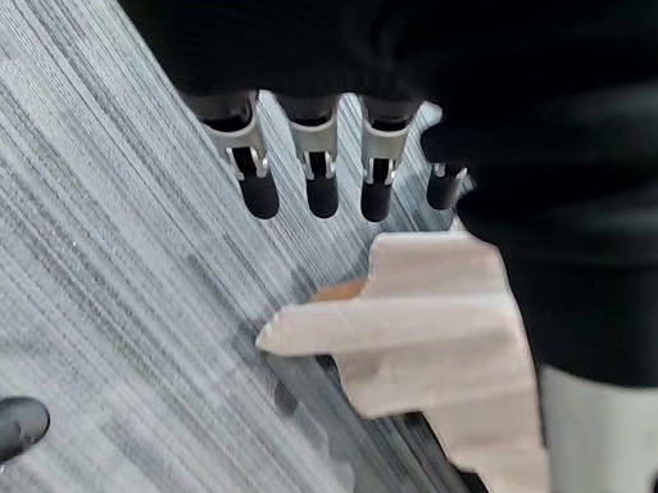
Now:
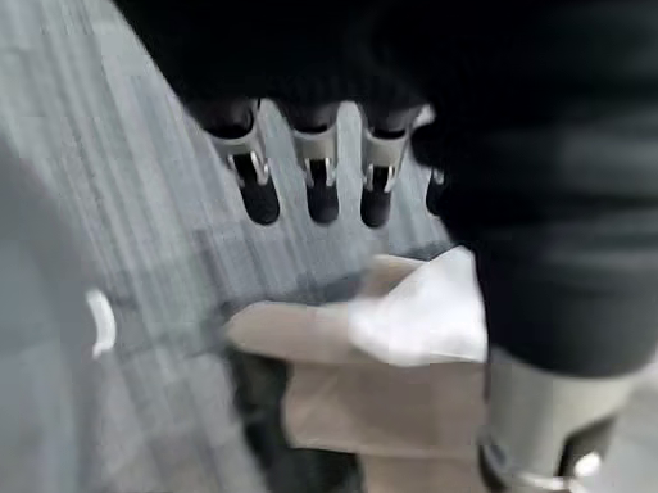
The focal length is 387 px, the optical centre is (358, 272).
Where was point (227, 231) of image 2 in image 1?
[214, 248]
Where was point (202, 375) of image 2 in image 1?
[242, 388]
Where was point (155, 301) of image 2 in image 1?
[175, 337]
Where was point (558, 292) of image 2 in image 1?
on the gripper
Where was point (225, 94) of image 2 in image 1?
on the gripper
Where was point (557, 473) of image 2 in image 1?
on the gripper
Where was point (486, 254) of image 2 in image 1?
on the gripper
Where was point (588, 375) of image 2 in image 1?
on the gripper
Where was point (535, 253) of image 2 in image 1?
on the gripper
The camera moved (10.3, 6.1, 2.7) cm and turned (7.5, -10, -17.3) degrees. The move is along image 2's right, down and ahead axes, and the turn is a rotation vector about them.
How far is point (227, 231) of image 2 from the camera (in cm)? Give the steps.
Same point in image 1: (214, 248)
Lens distortion: small
Corrected for the turn = (214, 248) rotated by (-7.5, 10, 17.3) degrees = (292, 268)
Disparity in x = 292 - 227 = 65 px
Pixels from centre = 292 - 358 = -66 px
Depth = (focal length * move right - pixels from centre * move ahead) / disparity = (387 * 10.3 - (-66) * 2.7) / 65 = (3986.1 - (-178.2)) / 65 = 4164.3 / 65 = 64.1 cm
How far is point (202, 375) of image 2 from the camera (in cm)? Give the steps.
Same point in image 1: (242, 388)
Lens distortion: small
Corrected for the turn = (242, 388) rotated by (-7.5, 10, 17.3) degrees = (272, 408)
Disparity in x = 272 - 202 = 70 px
Pixels from centre = 272 - 358 = -86 px
Depth = (focal length * move right - pixels from centre * move ahead) / disparity = (387 * 10.3 - (-86) * 2.7) / 70 = (3986.1 - (-232.2)) / 70 = 4218.3 / 70 = 60.3 cm
